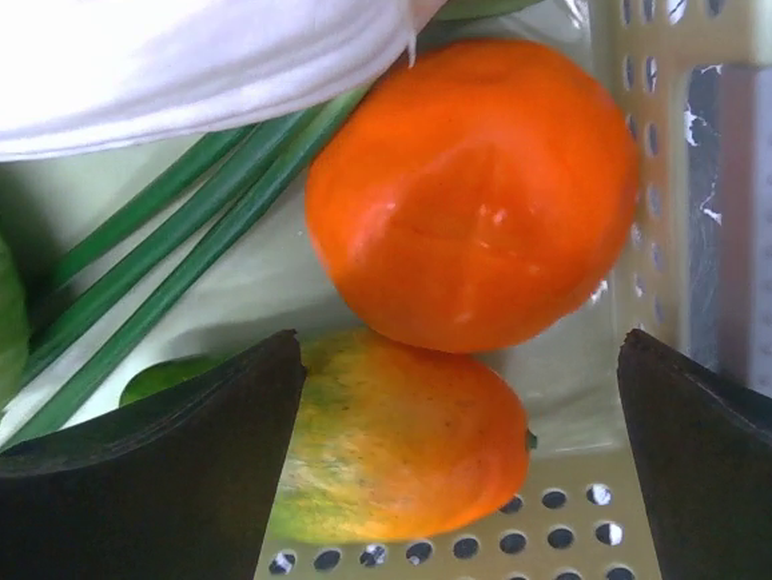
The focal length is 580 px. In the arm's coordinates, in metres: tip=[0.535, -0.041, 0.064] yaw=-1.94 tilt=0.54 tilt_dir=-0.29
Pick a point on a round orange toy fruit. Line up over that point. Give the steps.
Round orange toy fruit: at (474, 171)
Going straight down, the gripper lands at: (458, 339)
Offset right in the picture ≈ 0.004 m
Offset up in the picture ≈ 0.045 m
Picture right, in the arm's axes = (cos(yaw), sin(yaw)) = (cos(-1.94), sin(-1.94)) = (-0.361, -0.933)
Picture up, in the arm's axes = (-sin(yaw), cos(yaw)) = (0.933, -0.361)
Move = offset right * picture right + offset up * picture up = 0.004 * (-0.361, -0.933) + 0.045 * (0.933, -0.361) = (0.041, -0.020) m
New position = tip + move = (0.535, -0.041) + (0.041, -0.020) = (0.576, -0.061) m
Distance to move = sqrt(0.041^2 + (-0.020)^2) = 0.046 m
Already lined up (within 0.02 m)? 0.046 >= 0.02, so no
